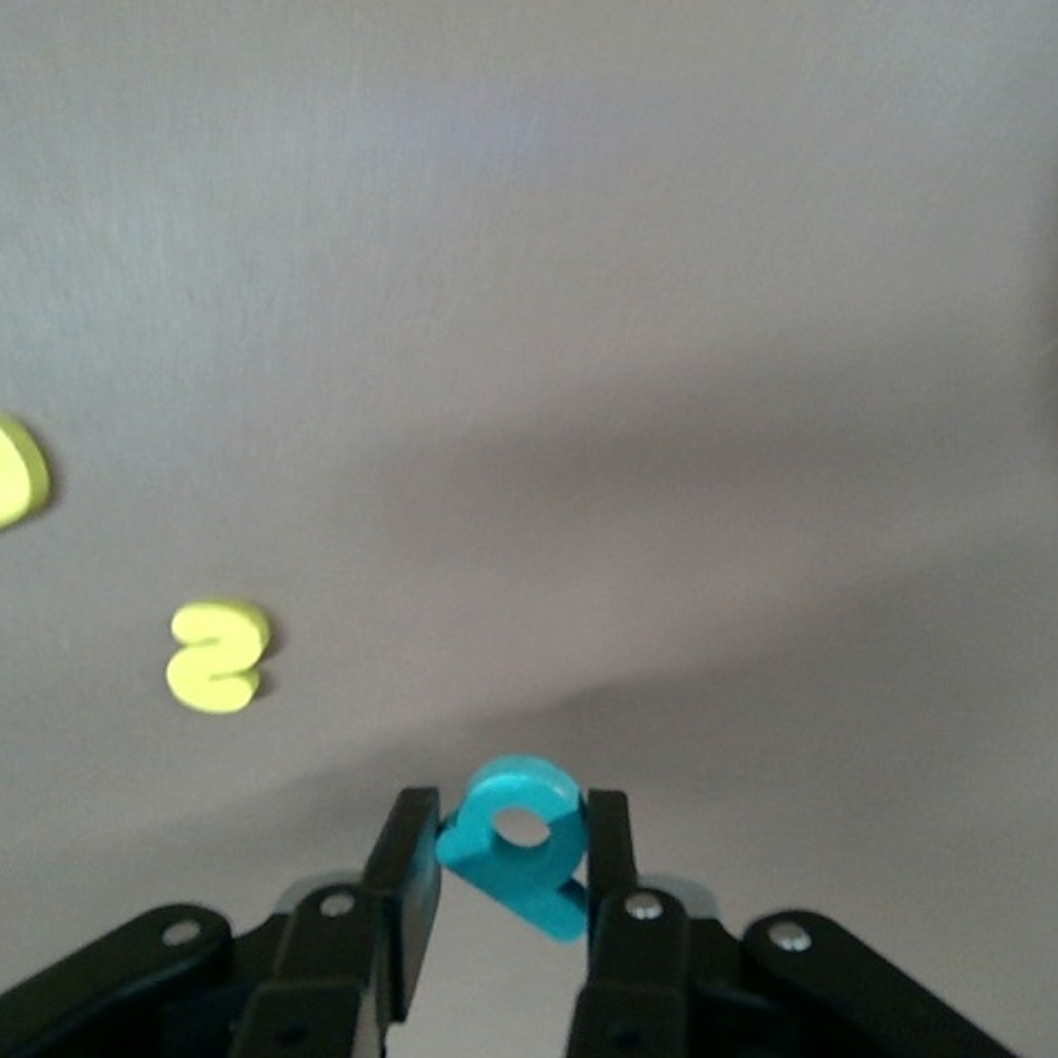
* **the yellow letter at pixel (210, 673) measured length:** 1 inch
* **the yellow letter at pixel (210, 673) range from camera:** 7 inches
